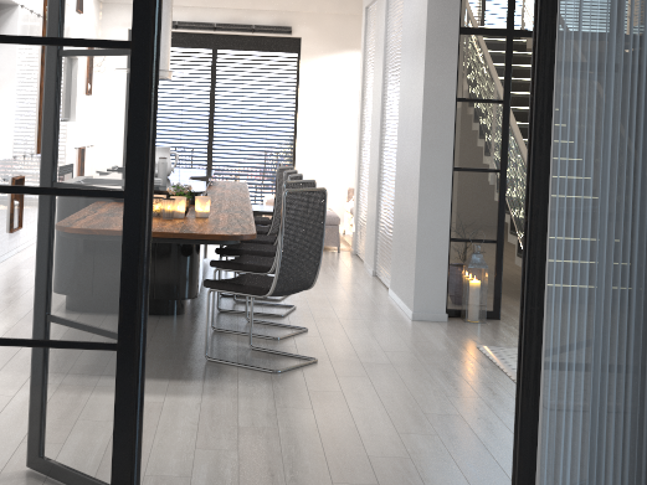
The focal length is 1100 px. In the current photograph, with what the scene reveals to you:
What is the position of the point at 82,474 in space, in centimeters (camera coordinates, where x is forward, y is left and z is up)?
(383, 83, -79)

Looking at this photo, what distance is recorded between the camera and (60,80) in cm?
368

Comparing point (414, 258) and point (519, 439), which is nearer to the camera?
point (519, 439)

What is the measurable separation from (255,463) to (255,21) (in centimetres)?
1225

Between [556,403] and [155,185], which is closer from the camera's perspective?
[556,403]

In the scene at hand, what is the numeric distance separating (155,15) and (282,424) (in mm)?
2196

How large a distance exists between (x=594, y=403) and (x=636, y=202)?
2.16 feet

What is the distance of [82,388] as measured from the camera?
12.5 ft

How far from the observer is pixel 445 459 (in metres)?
4.75

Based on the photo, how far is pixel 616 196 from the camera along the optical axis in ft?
11.9

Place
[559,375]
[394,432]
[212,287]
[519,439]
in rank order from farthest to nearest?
[212,287], [394,432], [519,439], [559,375]

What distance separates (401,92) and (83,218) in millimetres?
5591

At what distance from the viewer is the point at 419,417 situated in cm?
541

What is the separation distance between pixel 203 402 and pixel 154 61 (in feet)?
7.32

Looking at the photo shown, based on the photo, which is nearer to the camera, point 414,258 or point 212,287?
point 212,287

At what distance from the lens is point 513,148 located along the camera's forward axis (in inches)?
393

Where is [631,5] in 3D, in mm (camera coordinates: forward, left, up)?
(3532, -984, 759)

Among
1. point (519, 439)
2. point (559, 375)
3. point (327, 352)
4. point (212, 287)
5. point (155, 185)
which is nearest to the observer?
point (559, 375)

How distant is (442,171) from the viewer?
803 cm

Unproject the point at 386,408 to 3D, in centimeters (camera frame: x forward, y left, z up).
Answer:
(554, -30, -81)

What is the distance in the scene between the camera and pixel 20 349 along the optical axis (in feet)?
12.4

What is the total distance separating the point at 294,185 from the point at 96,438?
3.51 metres

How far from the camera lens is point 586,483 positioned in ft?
12.0
